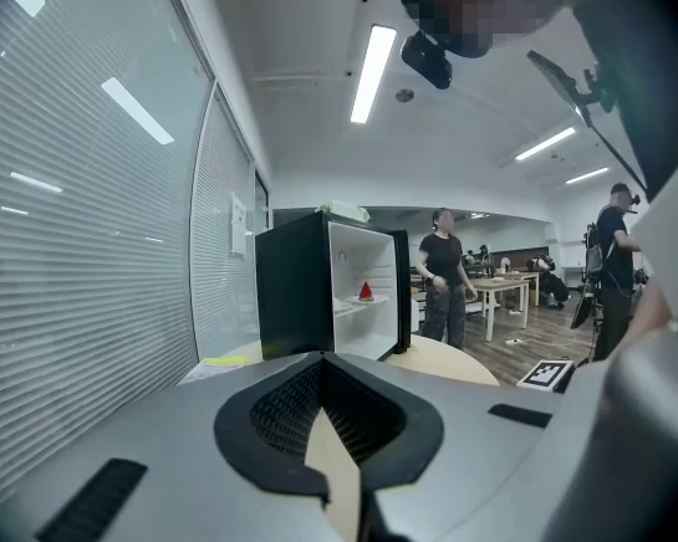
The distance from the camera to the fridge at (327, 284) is 43 cm.
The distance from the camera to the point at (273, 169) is 286 cm.
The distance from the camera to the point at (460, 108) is 221 cm.
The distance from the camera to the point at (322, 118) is 250 cm.
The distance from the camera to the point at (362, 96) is 157 cm.
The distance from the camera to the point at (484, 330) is 260 cm.
